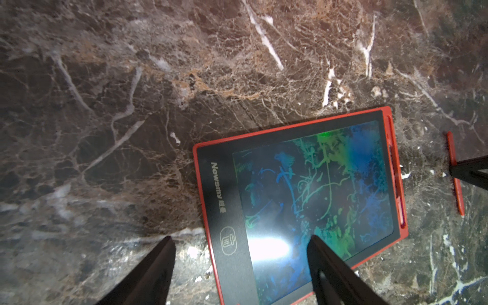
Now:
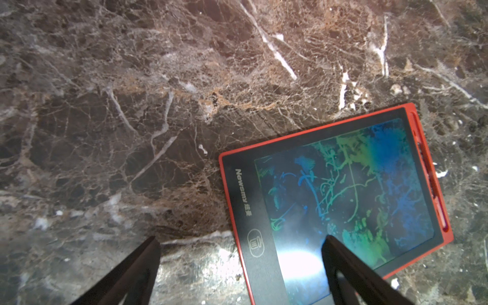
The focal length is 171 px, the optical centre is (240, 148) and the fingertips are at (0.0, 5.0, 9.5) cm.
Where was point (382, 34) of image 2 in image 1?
[370, 33]
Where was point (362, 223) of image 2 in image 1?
[333, 221]
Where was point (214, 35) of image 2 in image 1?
[195, 6]
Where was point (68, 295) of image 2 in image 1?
out of view
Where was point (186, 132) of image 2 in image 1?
[156, 117]
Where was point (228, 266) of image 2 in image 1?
[197, 264]
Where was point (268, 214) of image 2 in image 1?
[243, 211]
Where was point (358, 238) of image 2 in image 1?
[328, 235]
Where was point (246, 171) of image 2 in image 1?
[224, 165]
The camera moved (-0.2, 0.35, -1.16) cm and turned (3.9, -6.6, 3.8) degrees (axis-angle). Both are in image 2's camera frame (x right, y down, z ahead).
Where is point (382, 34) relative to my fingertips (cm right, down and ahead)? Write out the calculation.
In image 1: (370, 33)
Lens distortion: small
Without the rotation = (370, 33) rotated by (-3.9, 6.6, -3.8) degrees = (389, 30)
Disparity in x = 389 − 382 = 7 px, too small to triangulate
Estimated depth ≈ 19.3 cm
Right of the camera ≈ 16.2 cm
Down from the camera ≈ -12.1 cm
Offset = (right, down, depth) − fingertips = (16.2, -12.1, 19.3) − (0.0, 5.0, 9.5) = (16.2, -17.1, 9.8) cm
Between the fingers? no
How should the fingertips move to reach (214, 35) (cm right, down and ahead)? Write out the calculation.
In image 1: (195, 6)
Lens distortion: small
Without the rotation = (195, 6) rotated by (-3.9, 6.6, -3.8) degrees = (209, 30)
Disparity in x = 209 − 214 = -5 px, too small to triangulate
Estimated depth ≈ 15.1 cm
Right of the camera ≈ -2.3 cm
Down from the camera ≈ -9.3 cm
Offset = (right, down, depth) − fingertips = (-2.3, -9.3, 15.1) − (0.0, 5.0, 9.5) = (-2.3, -14.3, 5.6) cm
Between the fingers? no
